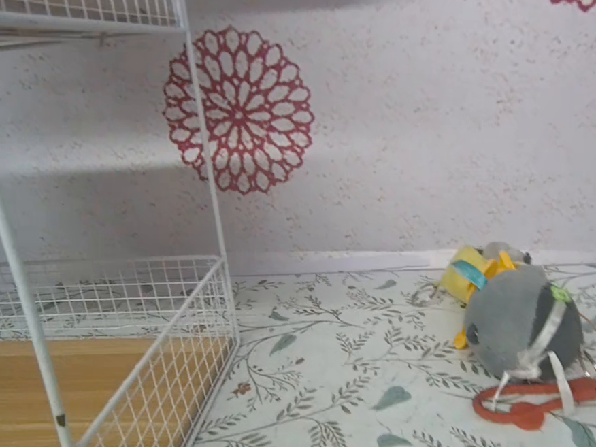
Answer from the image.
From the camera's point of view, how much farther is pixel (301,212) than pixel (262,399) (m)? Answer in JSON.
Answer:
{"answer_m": 0.215}
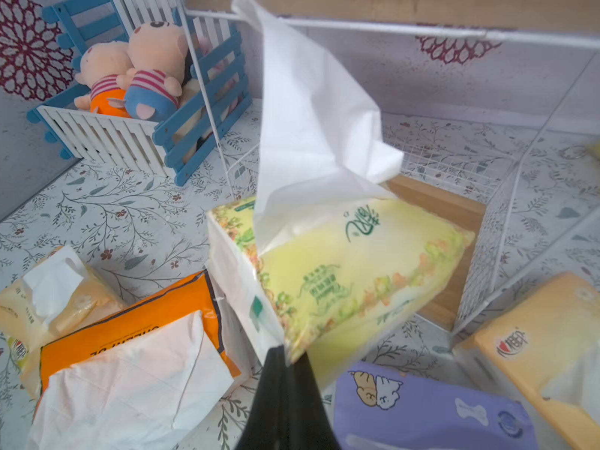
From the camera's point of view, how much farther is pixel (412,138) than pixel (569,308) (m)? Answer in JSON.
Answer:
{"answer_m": 0.253}
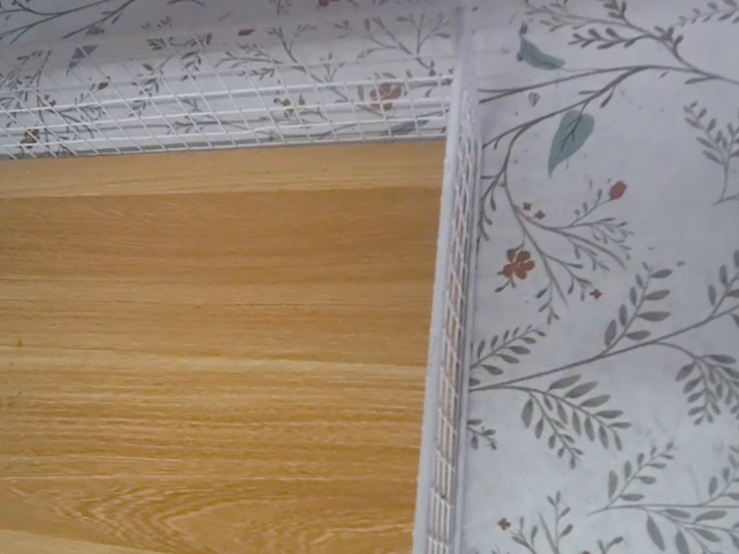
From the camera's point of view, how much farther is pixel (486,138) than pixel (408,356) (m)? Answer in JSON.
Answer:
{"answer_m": 0.044}
